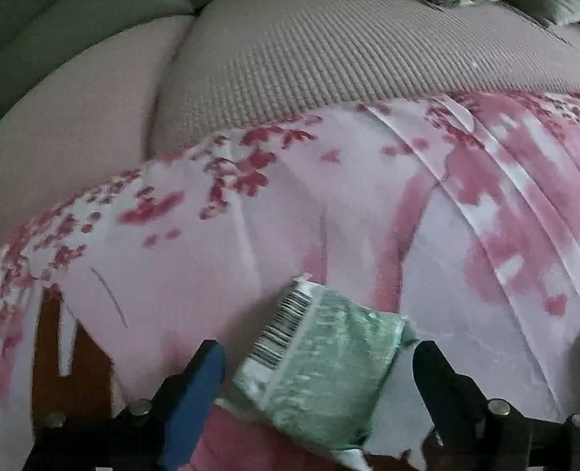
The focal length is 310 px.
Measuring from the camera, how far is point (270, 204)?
174 millimetres

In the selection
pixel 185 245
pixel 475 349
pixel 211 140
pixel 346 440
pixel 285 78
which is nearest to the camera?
pixel 346 440

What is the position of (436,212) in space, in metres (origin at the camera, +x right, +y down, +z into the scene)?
(0.077, -0.014, 0.152)

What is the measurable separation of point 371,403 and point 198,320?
0.091 meters

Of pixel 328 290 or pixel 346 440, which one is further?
pixel 328 290

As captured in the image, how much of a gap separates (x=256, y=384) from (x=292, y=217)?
0.090 meters

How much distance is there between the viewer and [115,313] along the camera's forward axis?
155 mm

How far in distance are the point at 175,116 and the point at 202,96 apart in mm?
33

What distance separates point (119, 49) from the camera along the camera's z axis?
452mm

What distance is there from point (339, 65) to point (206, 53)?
0.559 ft

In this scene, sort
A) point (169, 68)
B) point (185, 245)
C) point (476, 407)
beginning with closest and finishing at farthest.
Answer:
1. point (476, 407)
2. point (185, 245)
3. point (169, 68)

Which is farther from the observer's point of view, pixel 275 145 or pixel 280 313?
pixel 275 145

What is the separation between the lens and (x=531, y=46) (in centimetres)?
22.5

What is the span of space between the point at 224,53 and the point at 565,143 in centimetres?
33.6

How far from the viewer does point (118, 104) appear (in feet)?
1.116

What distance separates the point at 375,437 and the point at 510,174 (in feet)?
0.548

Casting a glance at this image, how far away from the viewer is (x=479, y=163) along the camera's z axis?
163 mm

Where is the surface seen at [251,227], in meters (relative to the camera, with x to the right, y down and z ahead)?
(-0.021, -0.004, 0.168)

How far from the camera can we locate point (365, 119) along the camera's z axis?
0.198 metres

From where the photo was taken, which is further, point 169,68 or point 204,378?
point 169,68

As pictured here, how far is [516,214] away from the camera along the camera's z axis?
0.142 metres

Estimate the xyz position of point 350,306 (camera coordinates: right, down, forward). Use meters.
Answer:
(0.023, 0.027, 0.118)

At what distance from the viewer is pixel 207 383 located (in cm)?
9.5
